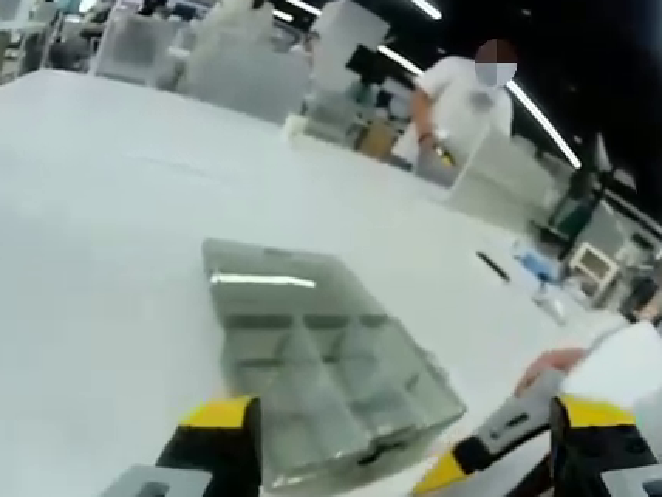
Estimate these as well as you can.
How far is the white shirt at <458, 109> from me, looking through this camera (centimetres)?
146 cm
Q: distance between the white shirt at <458, 109> and the spot at pixel <336, 123> (centimetres)?
168 cm
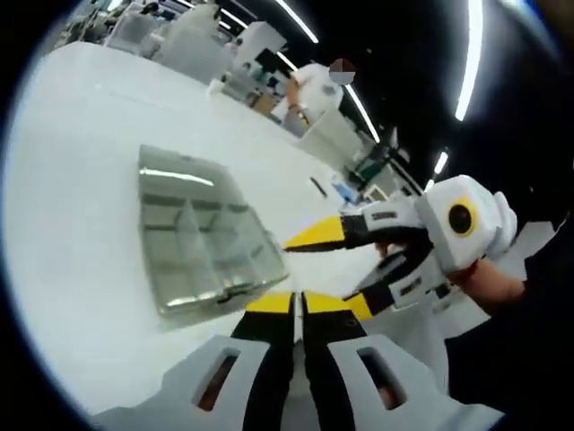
How far is the person at <314, 85> from me, looking through this camera (centimetres)?
136 cm
Q: distance between the spot at pixel <347, 101> and the person at <314, 85> (centimetres)?
386 cm
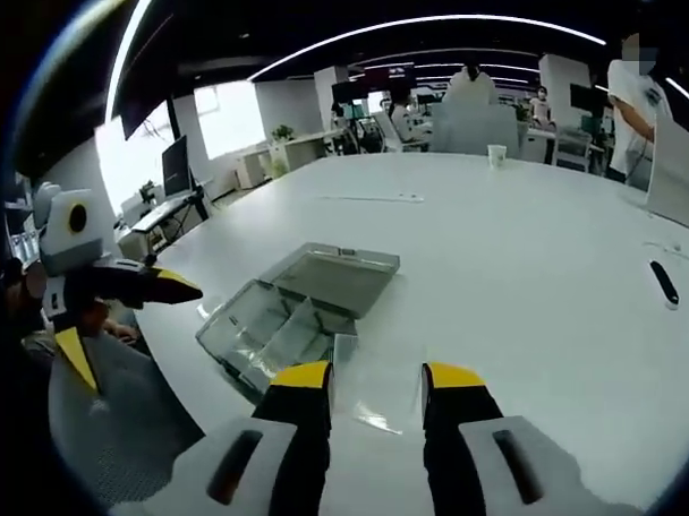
How far is the paper cup at <496, 154> from me, looking through this camera (centimetres)?
65 cm
Q: distance between the paper cup at <496, 154> and the spot at pixel <265, 84> (centimetres)?
589 cm
